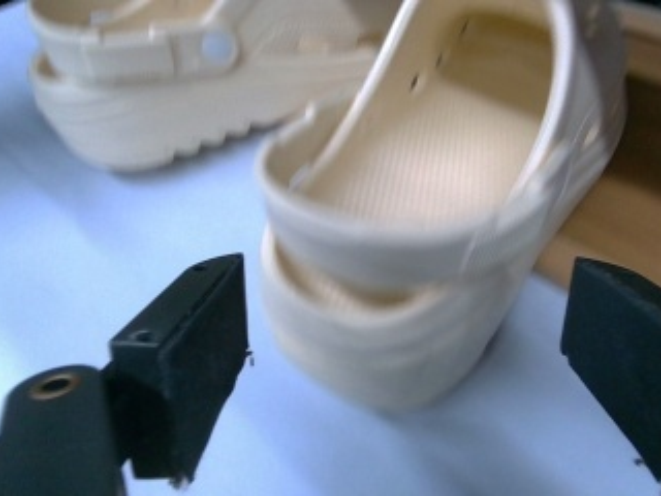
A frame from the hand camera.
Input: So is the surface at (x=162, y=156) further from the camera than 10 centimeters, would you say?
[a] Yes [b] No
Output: [a] Yes
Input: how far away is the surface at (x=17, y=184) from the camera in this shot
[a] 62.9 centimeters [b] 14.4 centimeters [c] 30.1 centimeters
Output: [c] 30.1 centimeters
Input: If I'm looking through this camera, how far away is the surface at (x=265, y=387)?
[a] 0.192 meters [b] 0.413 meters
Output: [a] 0.192 meters
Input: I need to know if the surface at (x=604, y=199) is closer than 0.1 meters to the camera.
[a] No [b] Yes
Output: [a] No
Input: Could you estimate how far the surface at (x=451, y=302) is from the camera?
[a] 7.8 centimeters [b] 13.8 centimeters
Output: [b] 13.8 centimeters
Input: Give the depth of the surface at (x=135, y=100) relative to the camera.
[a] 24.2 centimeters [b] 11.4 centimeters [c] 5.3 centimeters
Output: [a] 24.2 centimeters
